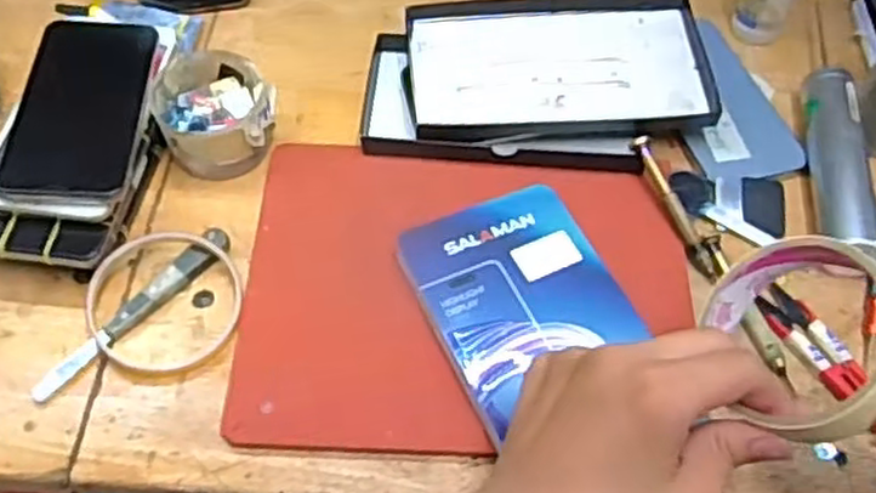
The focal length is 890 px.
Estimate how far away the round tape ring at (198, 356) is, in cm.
49.3
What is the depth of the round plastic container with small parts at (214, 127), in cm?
54.6
